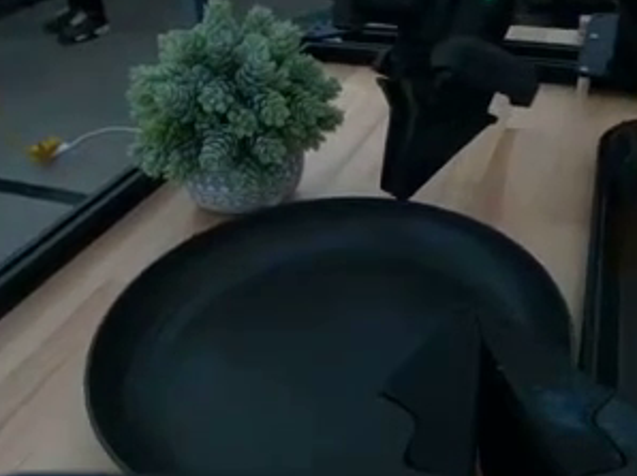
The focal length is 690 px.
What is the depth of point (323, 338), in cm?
39.4
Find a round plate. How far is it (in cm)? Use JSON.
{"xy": [259, 331], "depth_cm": 39.8}
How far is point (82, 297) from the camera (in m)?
0.430
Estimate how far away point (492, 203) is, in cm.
52.1
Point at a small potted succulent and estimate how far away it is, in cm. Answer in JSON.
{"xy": [231, 101], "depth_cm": 43.7}
